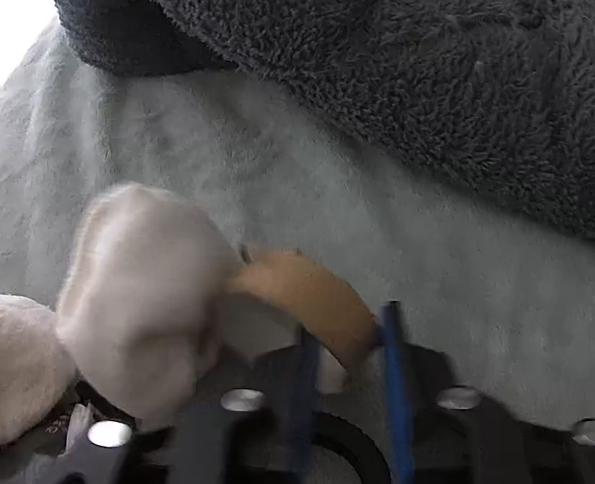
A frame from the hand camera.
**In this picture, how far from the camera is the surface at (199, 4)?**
6.2in

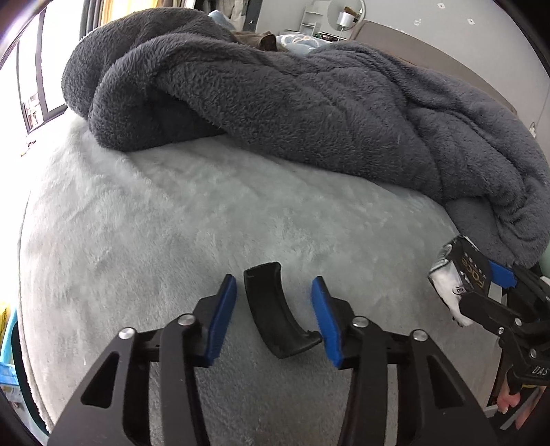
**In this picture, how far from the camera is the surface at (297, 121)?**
7.1in

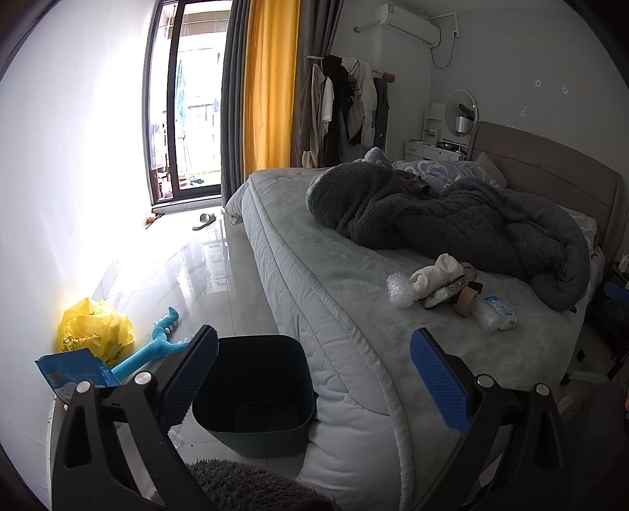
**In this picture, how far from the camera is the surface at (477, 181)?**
24.2in

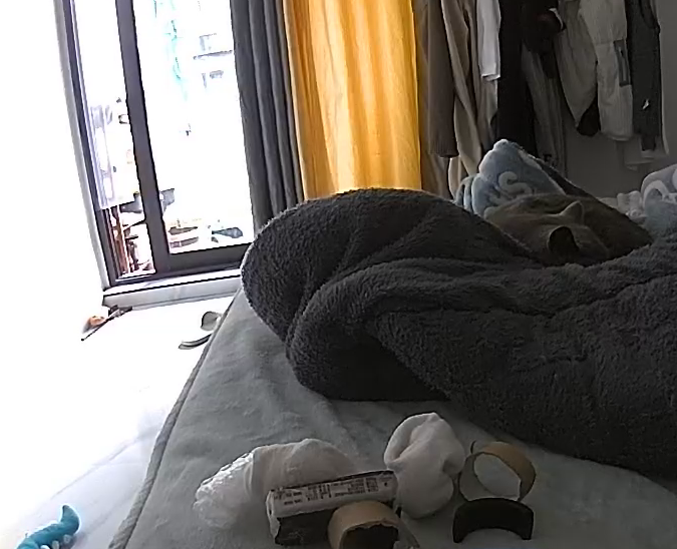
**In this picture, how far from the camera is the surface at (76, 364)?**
77.8in

